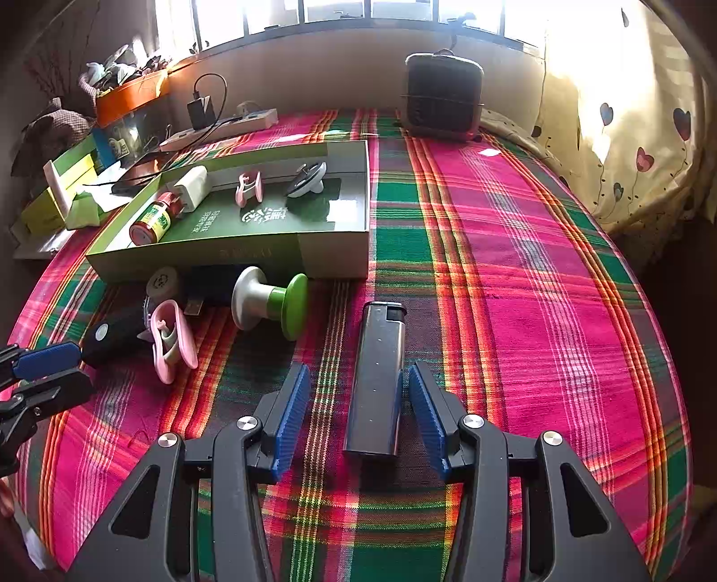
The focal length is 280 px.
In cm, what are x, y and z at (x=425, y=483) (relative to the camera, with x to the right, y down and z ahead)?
(2.9, 7.7, 9.5)

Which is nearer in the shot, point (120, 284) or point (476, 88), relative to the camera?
point (120, 284)

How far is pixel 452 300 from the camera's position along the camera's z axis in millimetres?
154

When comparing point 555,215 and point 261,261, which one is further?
point 555,215

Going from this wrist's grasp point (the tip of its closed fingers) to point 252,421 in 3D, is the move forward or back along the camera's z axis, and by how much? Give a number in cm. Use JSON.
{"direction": "back", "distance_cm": 5.2}

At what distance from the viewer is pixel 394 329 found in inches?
5.17

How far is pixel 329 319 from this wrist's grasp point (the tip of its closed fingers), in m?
0.04

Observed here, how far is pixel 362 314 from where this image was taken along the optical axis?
15.1 centimetres

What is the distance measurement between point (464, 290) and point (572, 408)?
9.8 cm

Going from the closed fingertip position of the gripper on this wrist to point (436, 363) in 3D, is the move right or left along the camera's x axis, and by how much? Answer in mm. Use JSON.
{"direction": "right", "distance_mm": 39}

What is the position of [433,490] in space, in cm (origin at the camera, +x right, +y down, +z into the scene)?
(3.2, 8.0, 9.2)

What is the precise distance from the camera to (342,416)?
4.57 inches

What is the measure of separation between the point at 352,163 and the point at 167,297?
0.20m

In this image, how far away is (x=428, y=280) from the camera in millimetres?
165

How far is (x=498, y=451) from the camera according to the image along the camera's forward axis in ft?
0.20

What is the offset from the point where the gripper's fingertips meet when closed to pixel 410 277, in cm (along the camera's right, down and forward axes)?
(3.2, -5.0, 3.7)

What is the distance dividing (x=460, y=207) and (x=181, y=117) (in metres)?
0.76

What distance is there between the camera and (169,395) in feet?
0.39

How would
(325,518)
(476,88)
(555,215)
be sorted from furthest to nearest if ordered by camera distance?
(476,88)
(555,215)
(325,518)

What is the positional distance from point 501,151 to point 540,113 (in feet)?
0.72

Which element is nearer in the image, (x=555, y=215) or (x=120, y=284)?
(x=120, y=284)

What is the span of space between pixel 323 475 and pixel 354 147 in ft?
0.85

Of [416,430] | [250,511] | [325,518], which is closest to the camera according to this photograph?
[250,511]

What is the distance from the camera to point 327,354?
0.14 m

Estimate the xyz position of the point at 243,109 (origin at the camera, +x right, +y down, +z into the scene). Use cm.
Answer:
(-22.3, -37.5, 41.3)

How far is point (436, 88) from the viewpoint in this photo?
28.3cm
